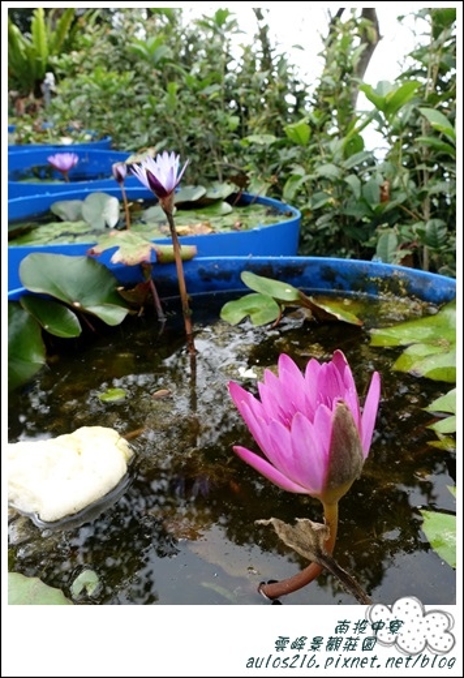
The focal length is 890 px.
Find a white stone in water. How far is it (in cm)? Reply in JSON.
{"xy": [65, 471], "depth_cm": 92.8}
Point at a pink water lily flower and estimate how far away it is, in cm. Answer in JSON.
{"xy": [309, 427], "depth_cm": 69.1}
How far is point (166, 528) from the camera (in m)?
0.890
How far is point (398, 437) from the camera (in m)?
0.996
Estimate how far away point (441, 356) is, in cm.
111.0
